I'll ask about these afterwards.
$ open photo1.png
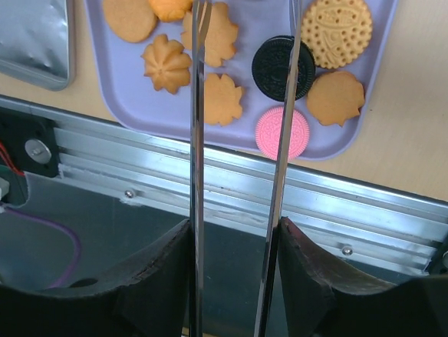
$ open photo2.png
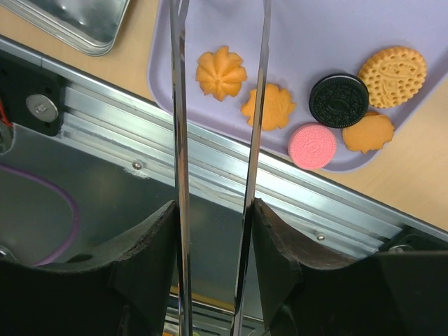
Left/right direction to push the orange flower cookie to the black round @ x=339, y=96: right.
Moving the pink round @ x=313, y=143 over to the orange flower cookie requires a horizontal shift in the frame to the left.
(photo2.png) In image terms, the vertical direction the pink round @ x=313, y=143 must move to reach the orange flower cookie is up.
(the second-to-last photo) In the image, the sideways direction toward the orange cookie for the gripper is left.
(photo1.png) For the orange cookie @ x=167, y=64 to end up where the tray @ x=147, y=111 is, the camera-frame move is 2.8cm left, 2.7cm down and 3.7cm forward.
